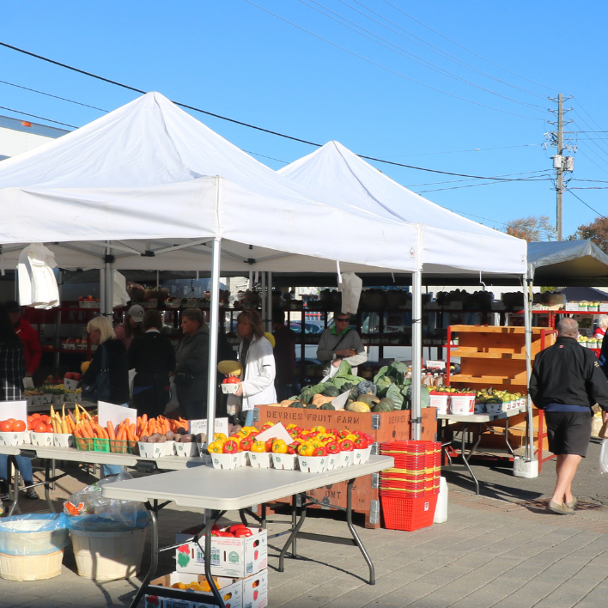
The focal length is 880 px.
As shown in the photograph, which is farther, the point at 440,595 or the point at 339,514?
the point at 339,514

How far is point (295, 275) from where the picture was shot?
16.6 meters

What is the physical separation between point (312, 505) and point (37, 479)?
150 inches

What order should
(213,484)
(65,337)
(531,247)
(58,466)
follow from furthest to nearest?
(65,337)
(531,247)
(58,466)
(213,484)

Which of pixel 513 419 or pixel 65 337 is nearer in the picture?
pixel 513 419

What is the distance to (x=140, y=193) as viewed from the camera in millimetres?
6049

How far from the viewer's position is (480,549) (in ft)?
22.5

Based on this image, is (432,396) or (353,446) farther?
(432,396)

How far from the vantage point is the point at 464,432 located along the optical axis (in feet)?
35.0

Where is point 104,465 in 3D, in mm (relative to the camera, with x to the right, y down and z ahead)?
(-1573, 1280, 7034)

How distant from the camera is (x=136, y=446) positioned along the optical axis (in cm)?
612

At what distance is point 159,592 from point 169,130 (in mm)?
4118

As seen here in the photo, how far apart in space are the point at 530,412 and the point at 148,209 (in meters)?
5.58

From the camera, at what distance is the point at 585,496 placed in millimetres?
9073

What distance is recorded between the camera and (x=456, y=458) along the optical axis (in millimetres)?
11316

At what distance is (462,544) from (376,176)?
187 inches

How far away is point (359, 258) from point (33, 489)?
13.5ft

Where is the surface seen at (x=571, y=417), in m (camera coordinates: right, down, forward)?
(2.45, 1.04, 7.97)

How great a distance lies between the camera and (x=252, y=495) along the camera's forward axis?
4707mm

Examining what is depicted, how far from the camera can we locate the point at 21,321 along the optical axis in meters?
11.6

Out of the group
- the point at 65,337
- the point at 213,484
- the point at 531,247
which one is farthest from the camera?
the point at 65,337

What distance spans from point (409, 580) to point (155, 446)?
1.98 meters

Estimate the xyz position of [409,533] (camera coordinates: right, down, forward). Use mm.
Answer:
(890, 1945, 7391)
